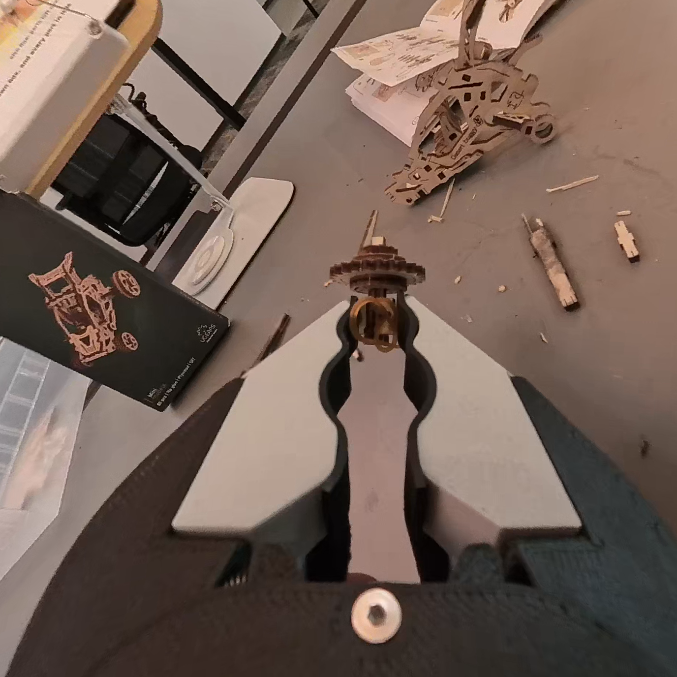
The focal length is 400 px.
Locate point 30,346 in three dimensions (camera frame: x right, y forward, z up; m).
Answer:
(-0.218, 0.311, -0.006)

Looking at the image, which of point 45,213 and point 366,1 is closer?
point 45,213

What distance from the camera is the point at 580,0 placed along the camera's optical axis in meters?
0.224

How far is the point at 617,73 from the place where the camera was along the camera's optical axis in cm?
18.1

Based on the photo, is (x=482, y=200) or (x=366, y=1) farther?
(x=366, y=1)

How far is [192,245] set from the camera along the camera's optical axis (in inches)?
21.67

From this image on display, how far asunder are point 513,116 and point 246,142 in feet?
1.654

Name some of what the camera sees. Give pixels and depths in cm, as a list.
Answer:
- small wooden gear assembly (375, 270): 12.9 cm
- grey table (674, 380): 11.2 cm
- black kit box (61, 292): 30.3 cm

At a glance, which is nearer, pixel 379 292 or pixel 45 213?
pixel 379 292

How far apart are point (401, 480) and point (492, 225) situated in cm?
13.2

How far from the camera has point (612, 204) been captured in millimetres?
152

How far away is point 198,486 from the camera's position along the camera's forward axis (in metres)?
0.072

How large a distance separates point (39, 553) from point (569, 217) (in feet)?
1.723

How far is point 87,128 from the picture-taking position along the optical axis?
0.336m

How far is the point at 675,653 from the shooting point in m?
0.044

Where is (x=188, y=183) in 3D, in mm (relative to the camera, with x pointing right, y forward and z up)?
(-648, 1847, 683)

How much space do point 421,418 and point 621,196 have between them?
13.4cm

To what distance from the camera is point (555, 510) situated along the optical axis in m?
0.062
